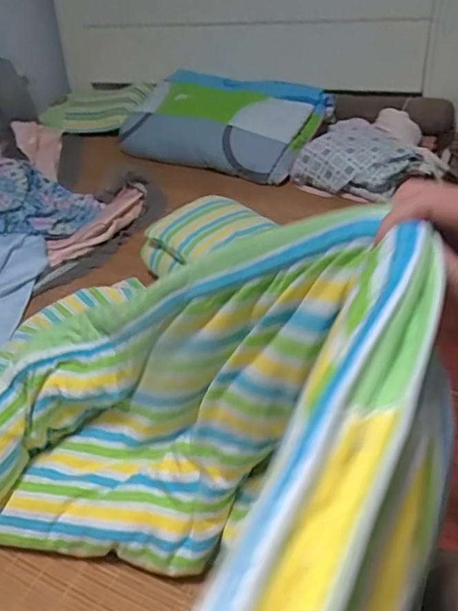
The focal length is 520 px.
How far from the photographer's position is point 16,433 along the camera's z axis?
2.298 ft

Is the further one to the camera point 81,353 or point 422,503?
point 81,353

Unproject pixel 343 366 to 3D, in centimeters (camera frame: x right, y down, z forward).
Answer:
(5.4, 2.9, 24.7)

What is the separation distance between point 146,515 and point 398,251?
1.624 ft

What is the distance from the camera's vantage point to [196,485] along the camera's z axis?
0.63 metres

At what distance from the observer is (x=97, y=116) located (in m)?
1.76

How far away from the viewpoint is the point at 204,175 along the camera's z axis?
56.84 inches

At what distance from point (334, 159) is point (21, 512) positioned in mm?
1016

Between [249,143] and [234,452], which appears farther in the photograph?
[249,143]

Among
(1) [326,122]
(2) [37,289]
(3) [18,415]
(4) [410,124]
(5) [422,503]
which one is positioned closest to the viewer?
(5) [422,503]

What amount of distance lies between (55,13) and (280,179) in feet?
3.44

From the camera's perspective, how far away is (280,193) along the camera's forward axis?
4.548ft

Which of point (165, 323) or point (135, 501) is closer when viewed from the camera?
point (165, 323)

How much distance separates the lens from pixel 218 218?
1.03 meters

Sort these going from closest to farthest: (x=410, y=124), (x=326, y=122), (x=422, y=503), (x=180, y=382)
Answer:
(x=422, y=503), (x=180, y=382), (x=410, y=124), (x=326, y=122)

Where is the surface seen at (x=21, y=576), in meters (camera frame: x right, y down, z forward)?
(-0.276, 0.359, 0.696)

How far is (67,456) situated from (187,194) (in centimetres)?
92.3

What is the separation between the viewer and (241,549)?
18.9 cm

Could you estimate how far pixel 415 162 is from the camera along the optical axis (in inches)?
49.09

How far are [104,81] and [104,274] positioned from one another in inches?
42.32

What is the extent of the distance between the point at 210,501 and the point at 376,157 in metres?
0.97

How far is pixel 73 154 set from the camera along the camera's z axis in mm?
1580

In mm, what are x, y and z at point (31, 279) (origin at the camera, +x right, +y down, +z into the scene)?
(-437, -57, 1153)
